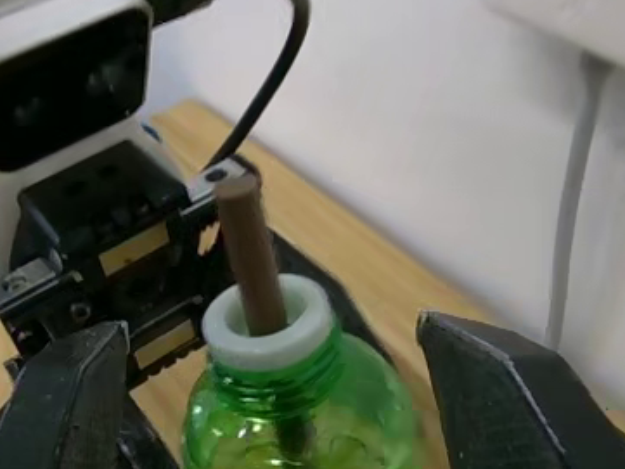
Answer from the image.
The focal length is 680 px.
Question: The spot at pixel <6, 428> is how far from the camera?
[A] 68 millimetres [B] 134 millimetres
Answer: [A]

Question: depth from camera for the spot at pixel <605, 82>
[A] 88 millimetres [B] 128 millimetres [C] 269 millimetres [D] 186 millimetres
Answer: [C]

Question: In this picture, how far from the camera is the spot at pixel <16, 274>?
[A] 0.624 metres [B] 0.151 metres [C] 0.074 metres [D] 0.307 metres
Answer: [B]

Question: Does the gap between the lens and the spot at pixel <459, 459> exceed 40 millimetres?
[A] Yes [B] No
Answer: [A]

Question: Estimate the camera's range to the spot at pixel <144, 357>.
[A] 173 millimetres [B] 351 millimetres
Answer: [A]

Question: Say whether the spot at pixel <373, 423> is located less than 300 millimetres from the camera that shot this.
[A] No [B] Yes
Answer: [B]

